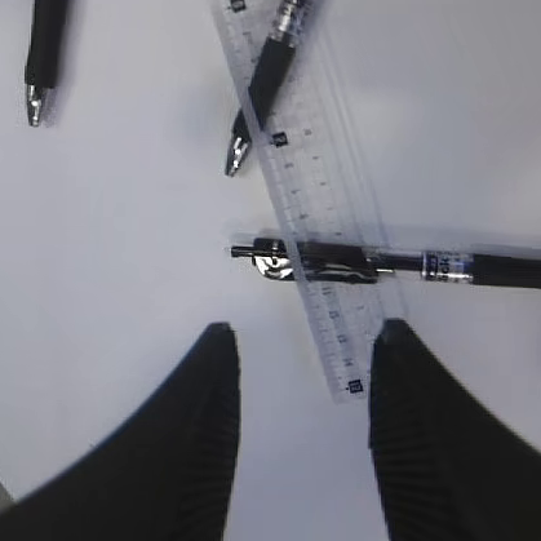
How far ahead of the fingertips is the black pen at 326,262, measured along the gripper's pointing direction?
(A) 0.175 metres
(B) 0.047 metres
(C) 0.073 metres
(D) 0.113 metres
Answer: D
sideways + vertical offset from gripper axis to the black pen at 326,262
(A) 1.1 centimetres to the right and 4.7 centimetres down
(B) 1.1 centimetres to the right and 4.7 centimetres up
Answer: A
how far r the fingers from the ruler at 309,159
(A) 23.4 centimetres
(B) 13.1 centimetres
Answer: B
